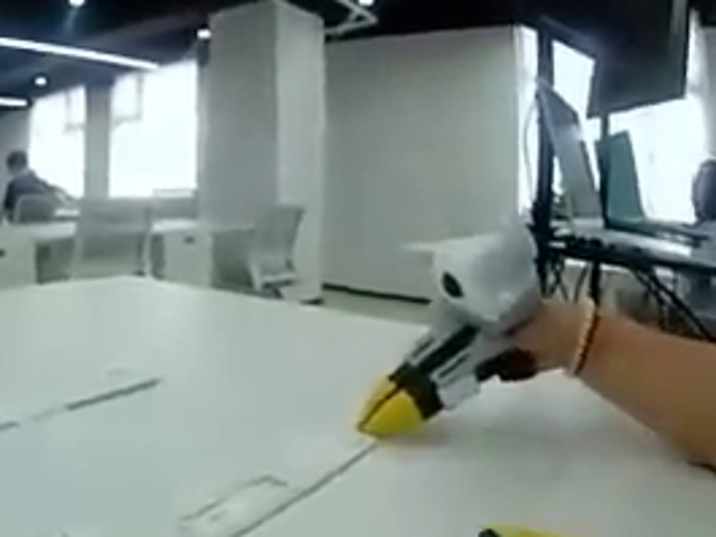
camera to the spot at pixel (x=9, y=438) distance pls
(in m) ~0.42 m
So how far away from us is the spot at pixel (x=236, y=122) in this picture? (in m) ~4.46 m
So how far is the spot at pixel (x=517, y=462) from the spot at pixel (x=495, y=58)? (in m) ~4.80 m
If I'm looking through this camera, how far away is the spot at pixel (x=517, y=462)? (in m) ~0.48 m
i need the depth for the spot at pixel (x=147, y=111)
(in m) ~5.47 m
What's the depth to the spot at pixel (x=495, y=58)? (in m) ~4.70 m
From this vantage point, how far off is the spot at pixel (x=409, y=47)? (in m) ~5.05 m
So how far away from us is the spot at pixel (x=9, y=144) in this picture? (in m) ~5.12 m
